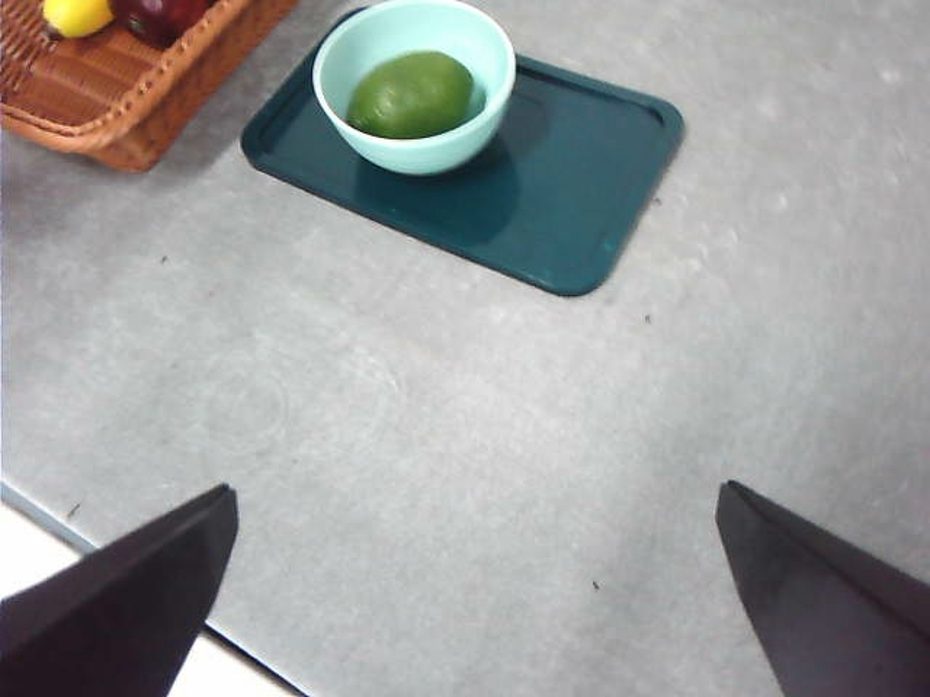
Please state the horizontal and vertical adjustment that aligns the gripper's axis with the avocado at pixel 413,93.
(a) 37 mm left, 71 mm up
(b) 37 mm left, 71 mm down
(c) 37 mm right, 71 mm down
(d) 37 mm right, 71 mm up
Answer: (a) 37 mm left, 71 mm up
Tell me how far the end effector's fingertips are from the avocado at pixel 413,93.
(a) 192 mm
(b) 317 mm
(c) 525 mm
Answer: (b) 317 mm
